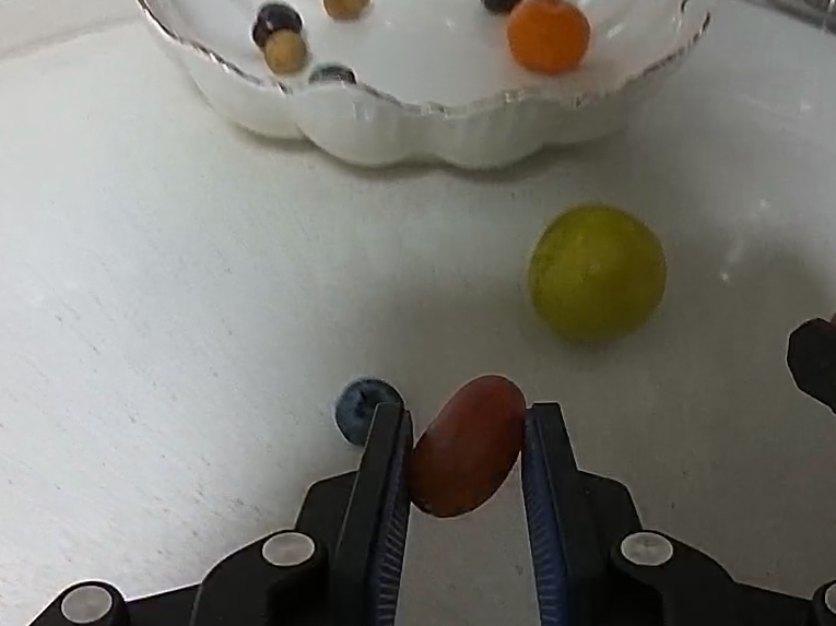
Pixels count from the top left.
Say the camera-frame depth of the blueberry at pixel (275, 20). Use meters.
Depth: 0.337 meters.

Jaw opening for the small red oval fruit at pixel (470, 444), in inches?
Around 0.7 inches, I'd say.

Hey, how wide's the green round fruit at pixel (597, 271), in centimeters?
Approximately 4.7 centimeters.

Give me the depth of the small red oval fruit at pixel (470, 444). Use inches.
The depth is 4.6 inches.

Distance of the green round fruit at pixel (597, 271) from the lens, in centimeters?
That's 21.8 centimeters.

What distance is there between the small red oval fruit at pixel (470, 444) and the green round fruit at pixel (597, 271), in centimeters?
Just about 11.3 centimeters.

